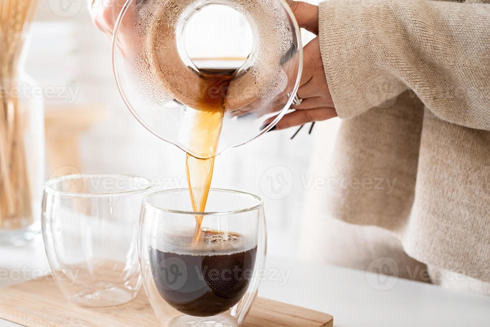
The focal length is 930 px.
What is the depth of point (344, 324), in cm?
68.3
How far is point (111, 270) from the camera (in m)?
0.71
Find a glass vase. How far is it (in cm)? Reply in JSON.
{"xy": [6, 134], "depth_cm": 89.0}
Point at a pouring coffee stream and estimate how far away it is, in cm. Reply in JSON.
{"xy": [205, 141], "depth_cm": 65.9}
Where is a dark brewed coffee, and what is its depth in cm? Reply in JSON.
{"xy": [203, 272], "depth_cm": 61.6}
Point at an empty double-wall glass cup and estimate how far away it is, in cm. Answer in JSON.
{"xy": [94, 236], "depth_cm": 70.5}
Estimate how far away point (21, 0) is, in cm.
88.0
